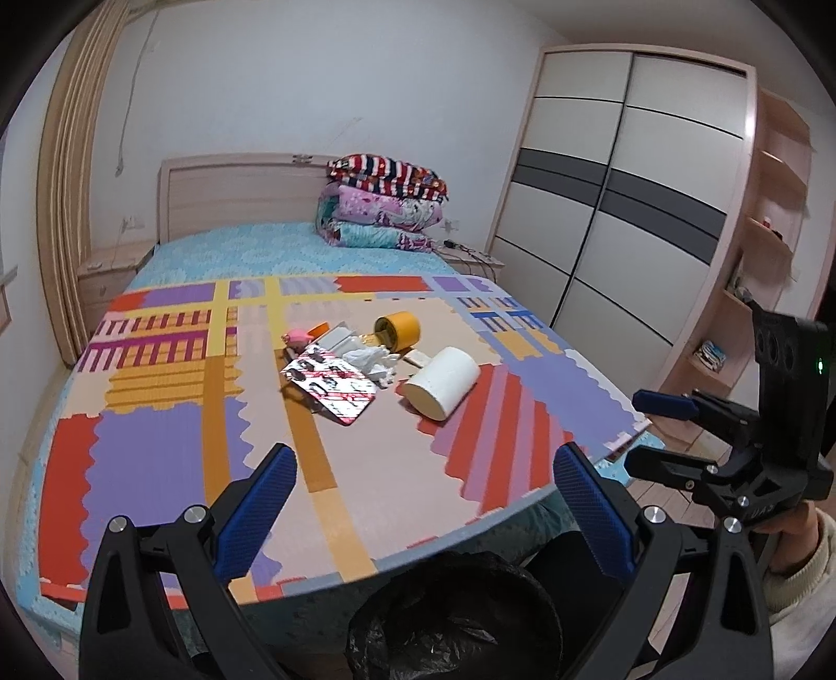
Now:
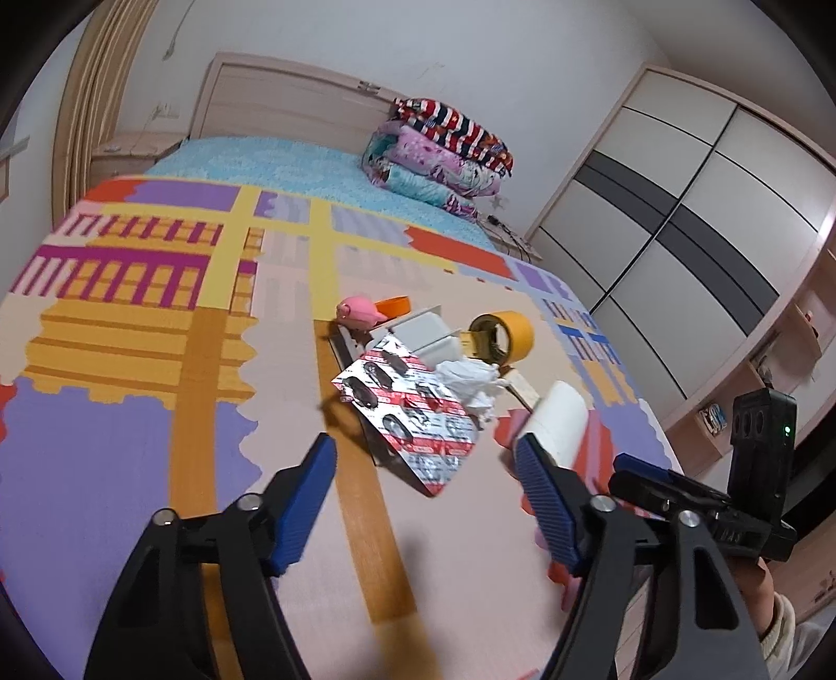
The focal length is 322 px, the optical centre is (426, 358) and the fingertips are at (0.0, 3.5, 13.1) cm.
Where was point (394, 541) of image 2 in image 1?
[323, 450]
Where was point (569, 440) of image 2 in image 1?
[455, 384]
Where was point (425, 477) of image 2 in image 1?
[340, 414]
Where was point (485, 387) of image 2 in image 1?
[380, 361]
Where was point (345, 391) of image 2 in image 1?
[287, 375]
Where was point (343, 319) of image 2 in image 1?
[287, 343]
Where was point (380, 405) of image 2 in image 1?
[307, 379]
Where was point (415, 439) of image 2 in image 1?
[330, 393]
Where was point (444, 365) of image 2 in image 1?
[348, 353]
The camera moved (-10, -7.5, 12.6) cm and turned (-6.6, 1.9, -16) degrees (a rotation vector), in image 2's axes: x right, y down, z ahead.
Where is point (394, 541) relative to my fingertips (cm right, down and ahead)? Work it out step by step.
Match in image 1: (323, 450)
Lens distortion: too large to triangulate
Depth ≈ 14.8 cm
Right of the camera ≈ -1.7 cm
Down from the camera ≈ 9.6 cm
Offset = (right, down, depth) - fingertips = (-1.7, 9.6, 14.8) - (0.0, 3.5, 13.1) = (-1.7, 6.1, 1.7) cm
Between the fingers? no
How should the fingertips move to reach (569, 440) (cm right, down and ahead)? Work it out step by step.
Match in image 1: (455, 384)
Lens distortion: too large to triangulate
Depth ≈ 22.2 cm
Right of the camera ≈ 10.9 cm
Down from the camera ≈ 6.3 cm
Offset = (right, down, depth) - fingertips = (10.9, 6.3, 22.2) - (0.0, 3.5, 13.1) = (10.9, 2.8, 9.1) cm
Between the fingers? no
